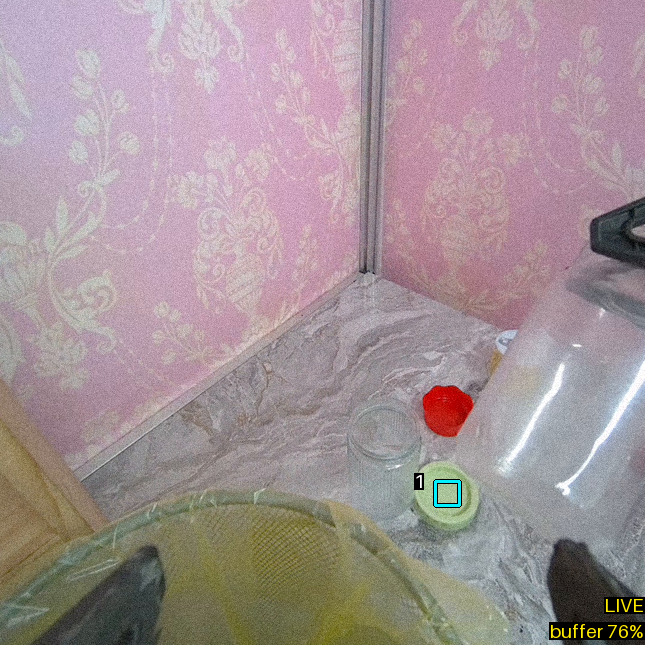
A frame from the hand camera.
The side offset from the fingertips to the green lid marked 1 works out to 4.4 in to the right.
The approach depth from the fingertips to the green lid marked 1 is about 11.7 in.
